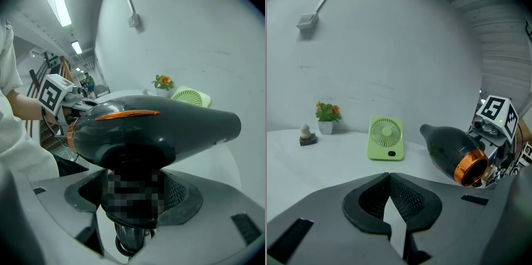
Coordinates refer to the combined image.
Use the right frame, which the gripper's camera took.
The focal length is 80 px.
As for the spot at (401,83) and the little potted plant at (327,117), the farther away is the spot at (401,83).
Looking at the green desk fan at (386,138) and the spot at (463,135), the camera sits closer to the spot at (463,135).
The estimated distance from the little potted plant at (327,117) to the spot at (429,176) is 44.7 centimetres.
The additional distance from the camera to the spot at (356,93), beyond the spot at (429,176), is 8.5 centimetres.
By my estimate, the spot at (347,154) is 23.4 centimetres from the camera.
